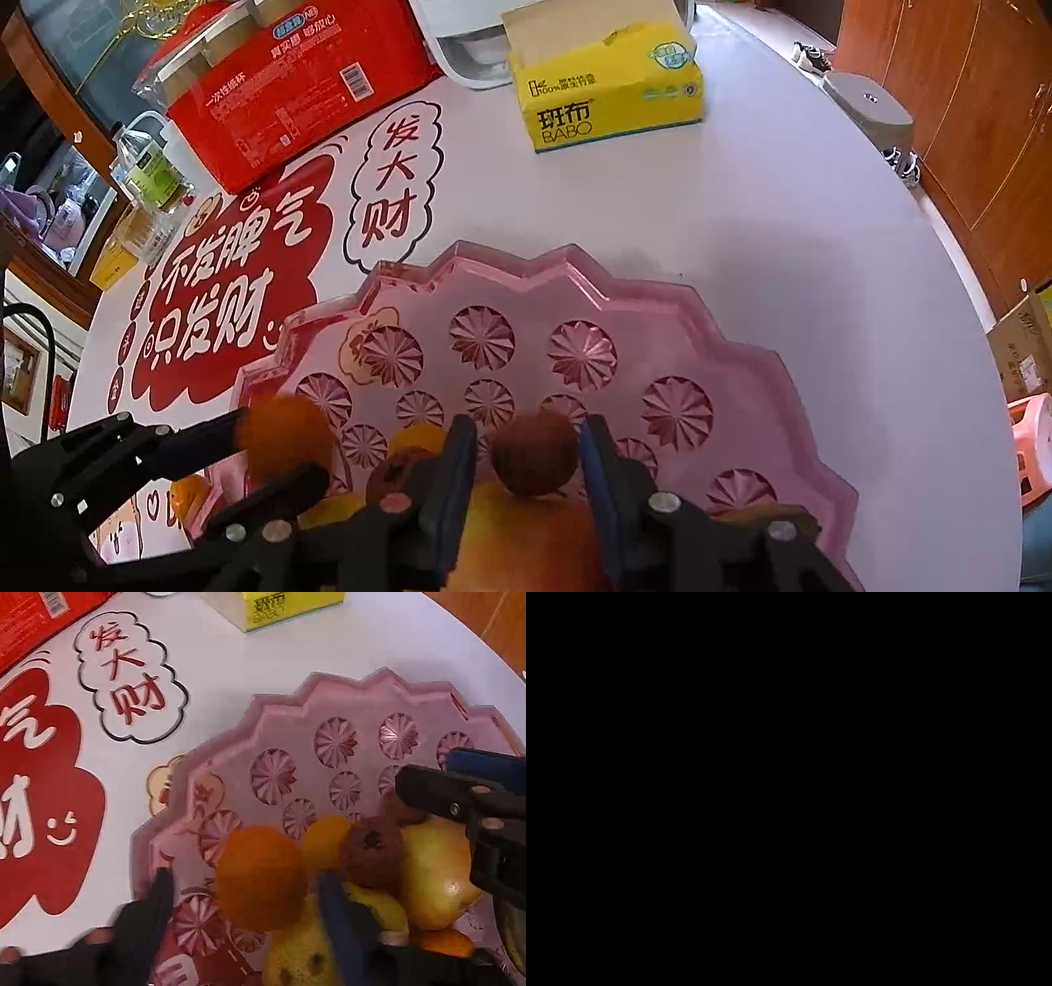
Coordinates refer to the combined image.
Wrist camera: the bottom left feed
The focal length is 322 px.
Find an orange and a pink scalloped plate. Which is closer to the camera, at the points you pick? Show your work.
Orange: pixel (259, 880), depth ≈ 12.7 cm
Pink scalloped plate: pixel (349, 686), depth ≈ 16.4 cm
Comparison: 12.7 < 16.4
Answer: orange
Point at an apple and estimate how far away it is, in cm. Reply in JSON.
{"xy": [437, 874], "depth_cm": 12.3}
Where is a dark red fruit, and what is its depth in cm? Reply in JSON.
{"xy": [371, 853], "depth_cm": 12.7}
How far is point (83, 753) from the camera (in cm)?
22.8
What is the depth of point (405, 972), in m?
0.06
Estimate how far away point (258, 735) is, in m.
0.16
